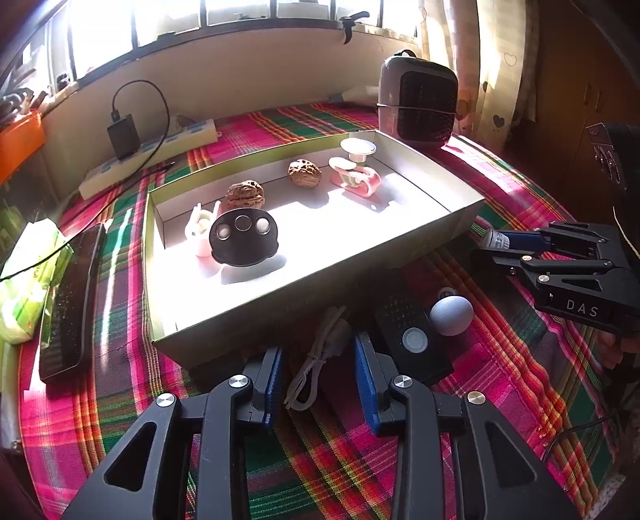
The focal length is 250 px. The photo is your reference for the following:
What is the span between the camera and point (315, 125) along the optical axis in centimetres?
35.3

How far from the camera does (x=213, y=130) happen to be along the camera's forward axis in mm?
303

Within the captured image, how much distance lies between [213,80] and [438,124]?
41.4 centimetres

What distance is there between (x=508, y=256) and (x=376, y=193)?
12.9 cm

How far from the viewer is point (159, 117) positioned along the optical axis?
0.329m

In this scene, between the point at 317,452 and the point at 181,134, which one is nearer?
the point at 317,452

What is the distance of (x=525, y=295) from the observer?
5.77 inches

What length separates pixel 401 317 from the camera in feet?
0.380

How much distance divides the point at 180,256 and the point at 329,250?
0.112 m

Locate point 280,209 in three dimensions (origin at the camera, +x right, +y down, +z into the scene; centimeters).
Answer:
(-3.2, -5.1, 19.7)

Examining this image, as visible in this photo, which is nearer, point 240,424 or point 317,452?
point 240,424

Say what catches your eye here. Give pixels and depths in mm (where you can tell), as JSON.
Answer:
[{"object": "black charger", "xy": [124, 137]}, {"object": "open cardboard box", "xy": [279, 303], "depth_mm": 115}, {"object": "black round gadget", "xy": [244, 237], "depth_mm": 157}, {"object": "round button", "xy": [416, 341], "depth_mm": 106}, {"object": "dark phone", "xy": [72, 296]}, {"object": "coiled white cable", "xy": [315, 366]}]

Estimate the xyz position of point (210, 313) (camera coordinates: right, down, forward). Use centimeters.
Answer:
(-6.5, 2.5, 13.6)

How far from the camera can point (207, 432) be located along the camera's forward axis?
0.052 metres

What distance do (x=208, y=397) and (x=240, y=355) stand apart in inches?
2.17

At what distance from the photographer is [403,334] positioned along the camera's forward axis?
0.360 feet

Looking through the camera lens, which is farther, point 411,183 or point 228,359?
point 411,183

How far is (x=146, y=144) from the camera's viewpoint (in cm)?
29.5
